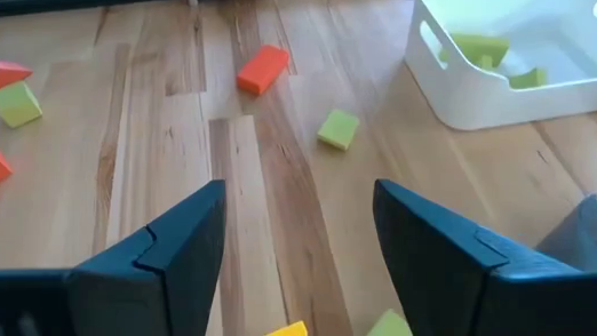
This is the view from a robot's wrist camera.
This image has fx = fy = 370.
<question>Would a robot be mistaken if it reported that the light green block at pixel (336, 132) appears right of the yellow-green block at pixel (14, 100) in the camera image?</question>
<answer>no</answer>
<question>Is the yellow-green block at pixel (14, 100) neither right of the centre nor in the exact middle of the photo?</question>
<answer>yes</answer>
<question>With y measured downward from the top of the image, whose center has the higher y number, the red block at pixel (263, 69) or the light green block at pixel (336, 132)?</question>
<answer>the light green block</answer>
